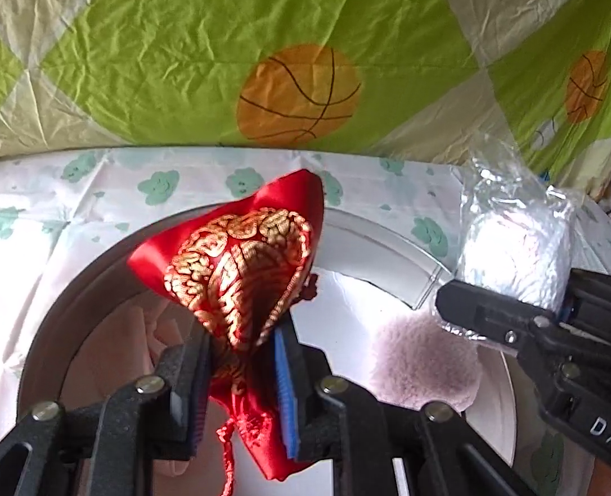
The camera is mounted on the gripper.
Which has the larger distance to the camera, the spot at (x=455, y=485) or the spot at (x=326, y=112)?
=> Farther: the spot at (x=326, y=112)
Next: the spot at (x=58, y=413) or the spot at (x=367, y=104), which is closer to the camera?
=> The spot at (x=58, y=413), it seems.
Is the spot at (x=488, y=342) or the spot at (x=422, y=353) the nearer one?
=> The spot at (x=488, y=342) is closer.
